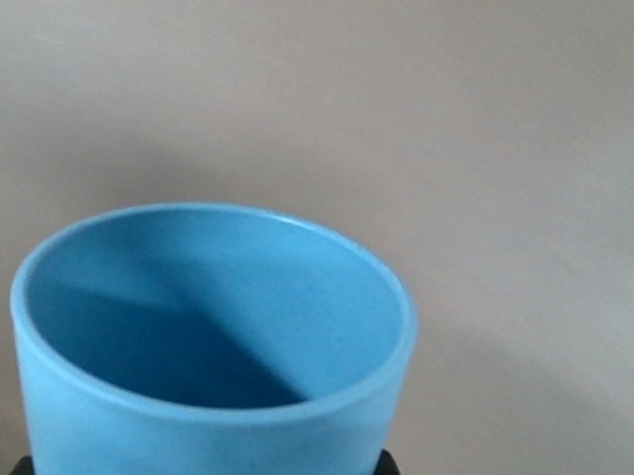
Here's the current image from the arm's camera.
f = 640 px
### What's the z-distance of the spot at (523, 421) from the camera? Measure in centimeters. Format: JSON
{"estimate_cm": 27.8}

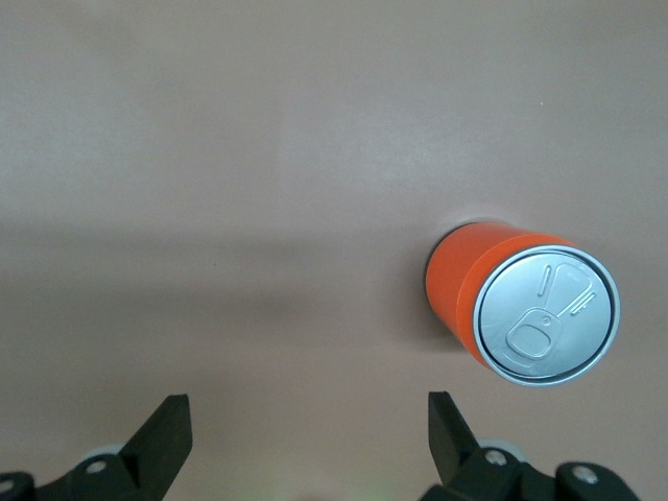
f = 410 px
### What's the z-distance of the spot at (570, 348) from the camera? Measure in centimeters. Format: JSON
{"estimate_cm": 44.7}

